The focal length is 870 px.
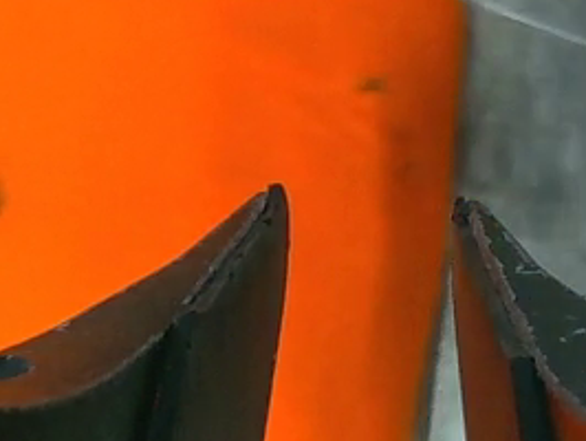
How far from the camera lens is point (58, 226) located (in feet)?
0.727

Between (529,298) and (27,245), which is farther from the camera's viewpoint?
(27,245)

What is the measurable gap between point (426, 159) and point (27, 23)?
0.107 meters

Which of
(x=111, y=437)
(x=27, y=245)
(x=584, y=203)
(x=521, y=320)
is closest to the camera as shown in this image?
(x=111, y=437)

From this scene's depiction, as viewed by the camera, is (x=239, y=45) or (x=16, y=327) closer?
(x=239, y=45)

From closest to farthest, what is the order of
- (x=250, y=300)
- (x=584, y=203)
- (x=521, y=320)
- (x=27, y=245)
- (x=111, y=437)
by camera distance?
(x=111, y=437) → (x=521, y=320) → (x=250, y=300) → (x=584, y=203) → (x=27, y=245)

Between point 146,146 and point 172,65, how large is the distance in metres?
0.021

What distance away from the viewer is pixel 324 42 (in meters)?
0.194

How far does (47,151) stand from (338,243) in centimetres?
7.8

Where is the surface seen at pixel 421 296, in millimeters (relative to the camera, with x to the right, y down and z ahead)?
(29, 17, 197)

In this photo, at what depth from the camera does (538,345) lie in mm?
84

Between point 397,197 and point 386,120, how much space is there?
0.058 ft

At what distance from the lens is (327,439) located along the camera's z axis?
0.203 m

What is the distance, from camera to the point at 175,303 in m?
0.098

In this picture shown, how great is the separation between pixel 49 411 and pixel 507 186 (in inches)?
5.84

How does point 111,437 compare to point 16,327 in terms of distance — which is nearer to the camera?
point 111,437

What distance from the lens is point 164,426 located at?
81 mm

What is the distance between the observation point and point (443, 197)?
0.194m

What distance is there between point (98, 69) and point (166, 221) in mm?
41

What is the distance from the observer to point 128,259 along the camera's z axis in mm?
215

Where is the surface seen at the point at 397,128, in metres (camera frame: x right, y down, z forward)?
(0.024, -0.021, 0.193)

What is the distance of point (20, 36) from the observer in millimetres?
222

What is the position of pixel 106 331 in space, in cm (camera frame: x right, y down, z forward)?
(-1.8, 1.1, 9.0)
